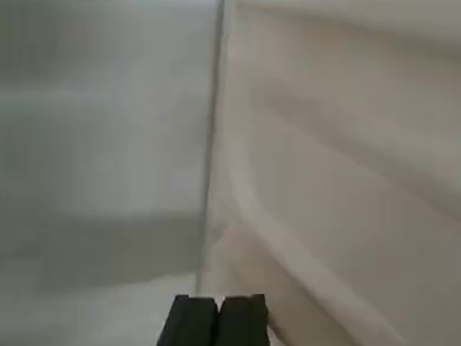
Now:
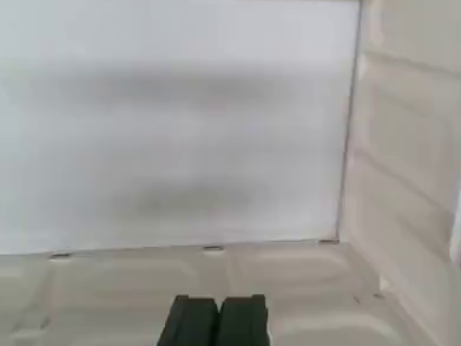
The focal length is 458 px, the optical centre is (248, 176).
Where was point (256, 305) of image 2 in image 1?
on the gripper
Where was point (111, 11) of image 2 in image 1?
out of view
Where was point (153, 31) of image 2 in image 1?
out of view
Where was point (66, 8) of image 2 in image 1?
out of view
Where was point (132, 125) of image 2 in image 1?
out of view
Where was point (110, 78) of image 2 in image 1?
out of view
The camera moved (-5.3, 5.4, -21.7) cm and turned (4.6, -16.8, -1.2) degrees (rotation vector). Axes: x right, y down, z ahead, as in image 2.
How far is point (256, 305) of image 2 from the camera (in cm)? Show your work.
In image 1: it moves with the camera, so can't triangulate
Depth by eye: about 13.1 cm
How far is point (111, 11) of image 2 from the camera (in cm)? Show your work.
In image 1: out of view, so can't triangulate
Depth by eye: about 33.0 cm
